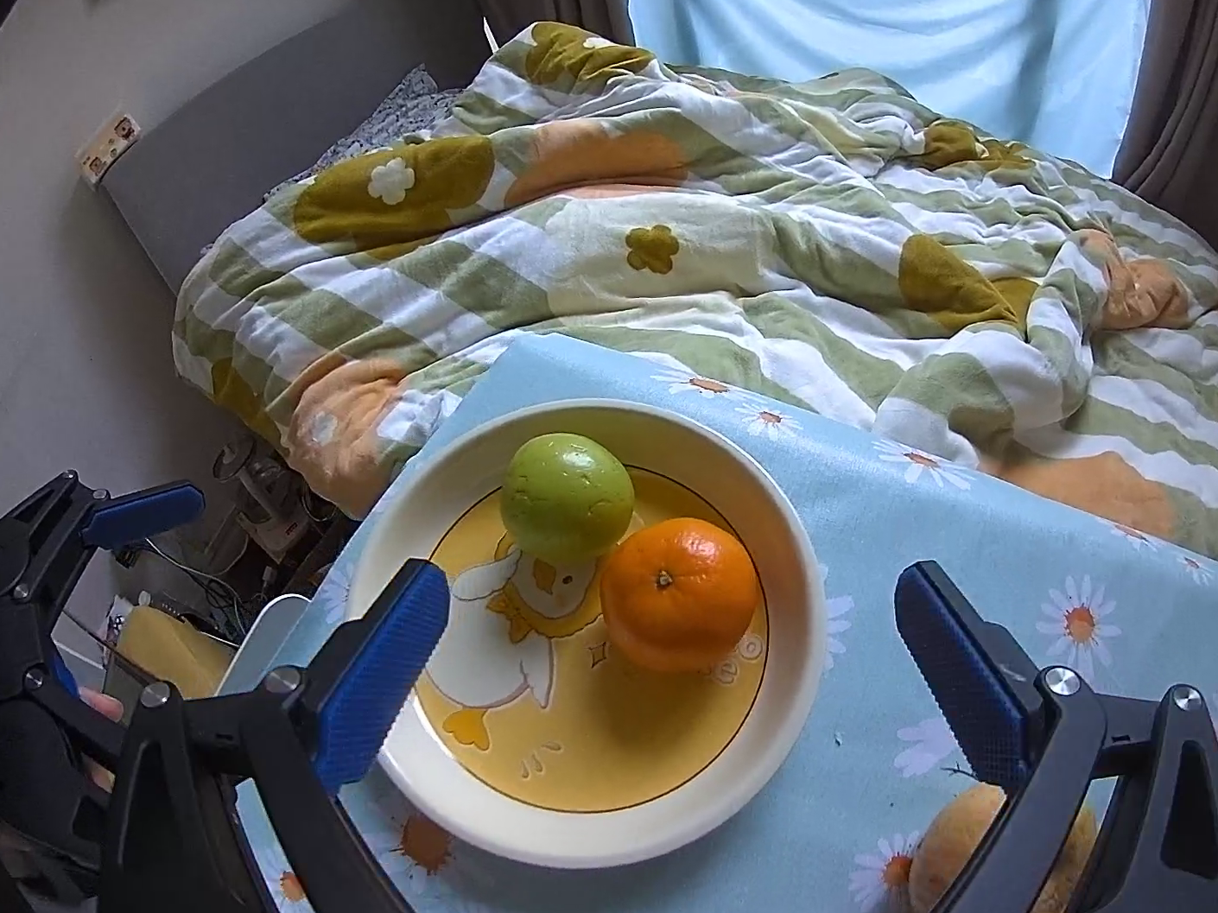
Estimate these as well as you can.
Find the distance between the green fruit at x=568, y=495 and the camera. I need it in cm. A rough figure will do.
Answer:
Close to 20 cm.
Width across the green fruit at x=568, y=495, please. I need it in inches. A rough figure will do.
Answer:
Looks like 2 in.
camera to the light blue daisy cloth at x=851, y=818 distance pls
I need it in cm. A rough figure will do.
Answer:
16 cm or so.
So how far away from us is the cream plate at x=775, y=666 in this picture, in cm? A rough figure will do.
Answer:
The camera is 19 cm from the cream plate at x=775, y=666.
